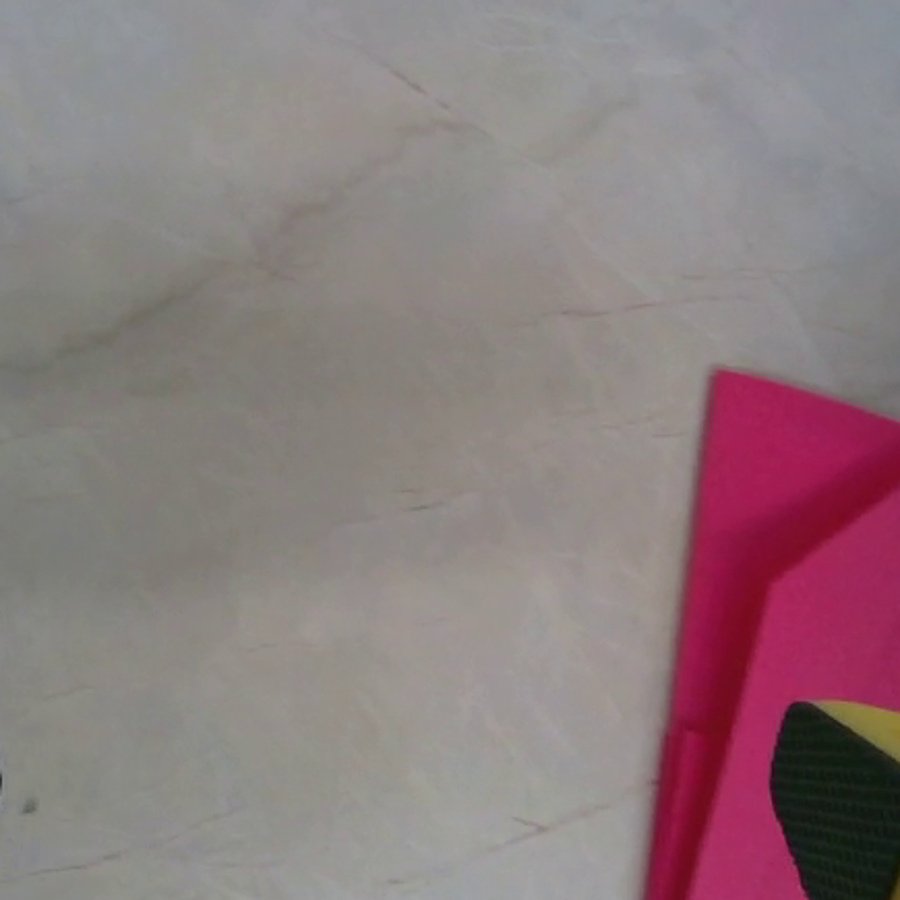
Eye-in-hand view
From this vantage point, how far off is the paper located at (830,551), in millimetres? Roughly is fine.
=> 205 mm.
In this wrist-cam shot, is the paper on the left or the right side of the fingers?
=> Right.
